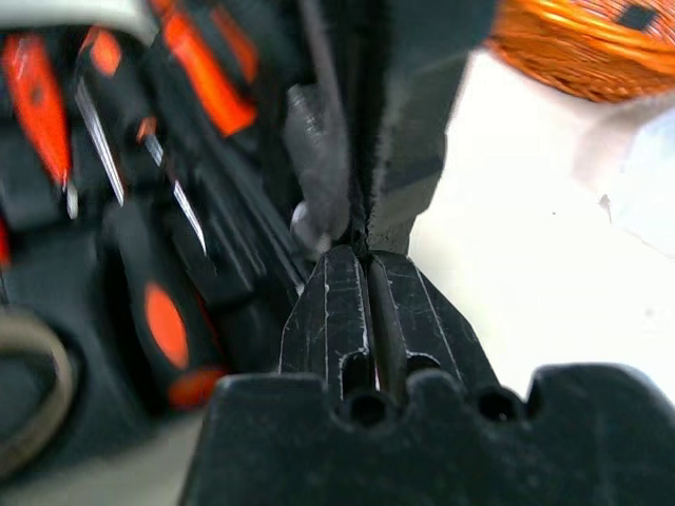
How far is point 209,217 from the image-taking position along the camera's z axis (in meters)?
0.189

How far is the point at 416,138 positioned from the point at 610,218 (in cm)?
23.5

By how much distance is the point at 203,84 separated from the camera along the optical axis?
0.195 metres

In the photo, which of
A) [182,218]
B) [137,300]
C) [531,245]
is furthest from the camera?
[531,245]

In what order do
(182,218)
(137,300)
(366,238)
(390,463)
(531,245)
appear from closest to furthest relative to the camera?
(390,463)
(366,238)
(137,300)
(182,218)
(531,245)

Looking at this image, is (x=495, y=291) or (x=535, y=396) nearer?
(x=535, y=396)

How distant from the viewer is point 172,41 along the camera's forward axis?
0.201 m

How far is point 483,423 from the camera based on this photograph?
54mm

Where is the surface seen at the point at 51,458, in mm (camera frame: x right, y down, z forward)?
(-85, 62, 124)

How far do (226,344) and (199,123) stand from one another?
107 mm

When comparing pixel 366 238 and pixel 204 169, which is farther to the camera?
pixel 204 169

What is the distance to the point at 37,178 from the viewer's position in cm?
18.0

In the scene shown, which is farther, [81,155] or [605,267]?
[605,267]

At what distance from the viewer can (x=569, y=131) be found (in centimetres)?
31.4

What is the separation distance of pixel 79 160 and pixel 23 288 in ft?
0.231

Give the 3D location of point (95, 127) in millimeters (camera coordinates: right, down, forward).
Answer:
(-114, -60, 198)

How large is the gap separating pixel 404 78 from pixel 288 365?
0.060 meters

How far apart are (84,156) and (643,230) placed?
32.4 centimetres

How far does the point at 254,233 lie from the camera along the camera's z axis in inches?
7.17

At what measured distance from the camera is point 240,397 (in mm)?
58

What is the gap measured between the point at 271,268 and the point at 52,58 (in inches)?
6.56

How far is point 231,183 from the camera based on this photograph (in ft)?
0.623

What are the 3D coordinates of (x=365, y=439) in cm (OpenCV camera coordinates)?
(0.4, 2.4, 5.2)
